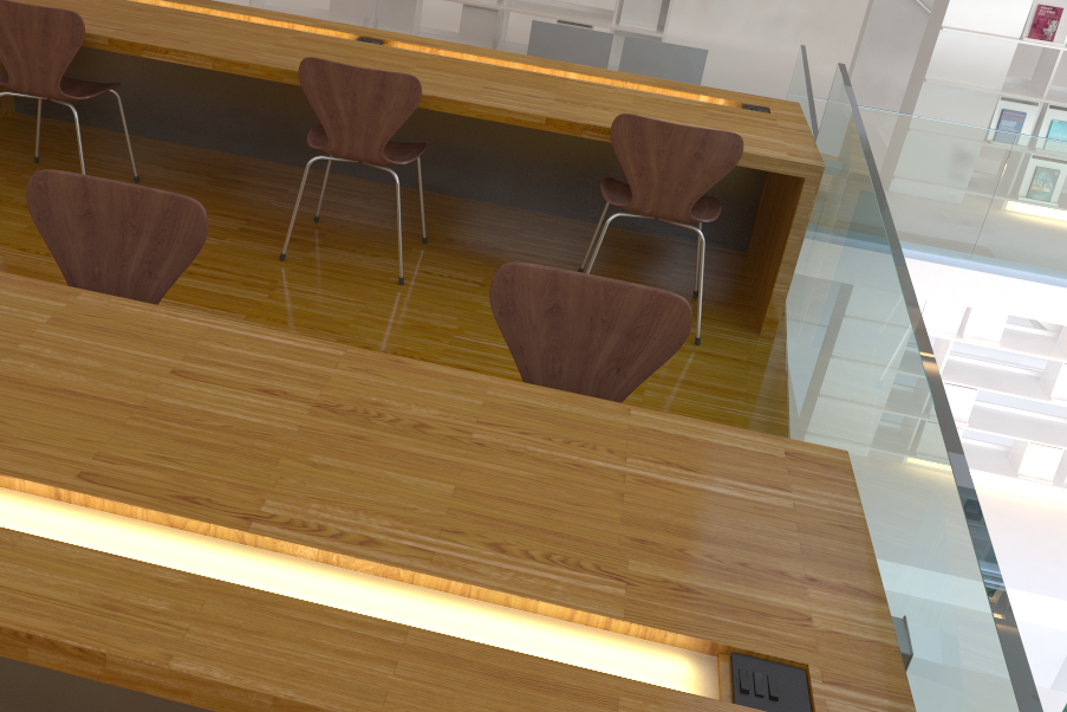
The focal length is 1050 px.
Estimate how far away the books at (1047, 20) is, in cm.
639.2
